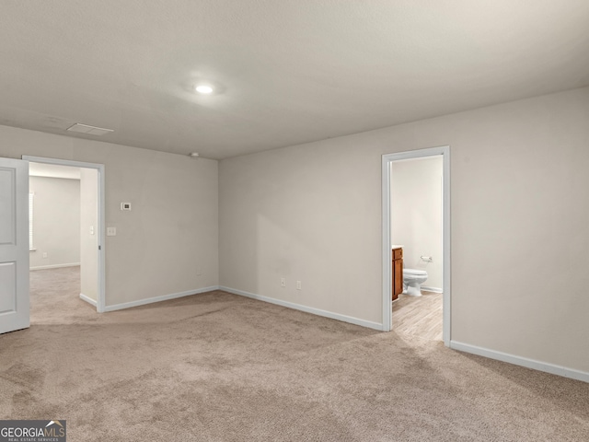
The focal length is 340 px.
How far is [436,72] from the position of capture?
8.02ft

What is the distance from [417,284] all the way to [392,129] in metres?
2.92

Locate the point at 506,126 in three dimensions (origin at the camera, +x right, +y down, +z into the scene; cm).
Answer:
(195, -87, 309)

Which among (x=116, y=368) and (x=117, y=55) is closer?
(x=117, y=55)

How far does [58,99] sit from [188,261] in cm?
327

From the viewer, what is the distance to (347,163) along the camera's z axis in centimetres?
427

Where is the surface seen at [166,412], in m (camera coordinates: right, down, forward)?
(-0.87, 1.30, 2.28)

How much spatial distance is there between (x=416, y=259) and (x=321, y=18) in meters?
5.23

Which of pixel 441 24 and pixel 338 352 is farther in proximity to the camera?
pixel 338 352

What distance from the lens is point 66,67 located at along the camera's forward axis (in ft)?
7.65

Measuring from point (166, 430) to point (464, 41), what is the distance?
9.84 feet

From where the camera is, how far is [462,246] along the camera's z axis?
11.0ft

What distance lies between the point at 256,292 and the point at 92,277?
2.48m

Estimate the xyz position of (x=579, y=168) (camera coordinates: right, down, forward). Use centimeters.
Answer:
(233, -42, 275)

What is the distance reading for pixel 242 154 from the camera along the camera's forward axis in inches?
218

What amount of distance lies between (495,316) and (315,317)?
2.13 metres

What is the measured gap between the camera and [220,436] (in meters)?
2.05

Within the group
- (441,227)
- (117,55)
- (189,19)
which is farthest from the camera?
(441,227)

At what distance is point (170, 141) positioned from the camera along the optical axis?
181 inches

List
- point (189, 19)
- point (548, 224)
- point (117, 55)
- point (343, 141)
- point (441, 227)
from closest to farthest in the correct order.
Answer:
point (189, 19), point (117, 55), point (548, 224), point (343, 141), point (441, 227)

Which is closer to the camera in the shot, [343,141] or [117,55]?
[117,55]

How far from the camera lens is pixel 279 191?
510 cm

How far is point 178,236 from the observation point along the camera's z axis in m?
5.58
